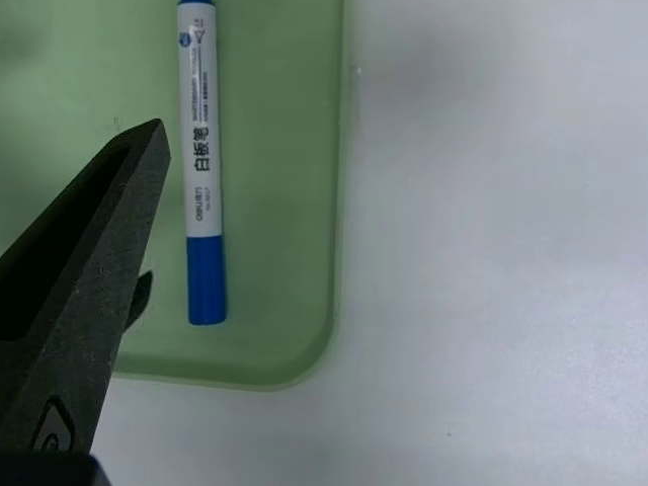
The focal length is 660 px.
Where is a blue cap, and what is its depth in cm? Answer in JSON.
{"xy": [208, 285], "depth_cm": 28.4}
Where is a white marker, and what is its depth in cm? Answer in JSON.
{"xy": [198, 62], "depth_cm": 28.0}
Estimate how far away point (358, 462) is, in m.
0.29
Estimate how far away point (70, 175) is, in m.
0.31
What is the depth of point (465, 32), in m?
0.28
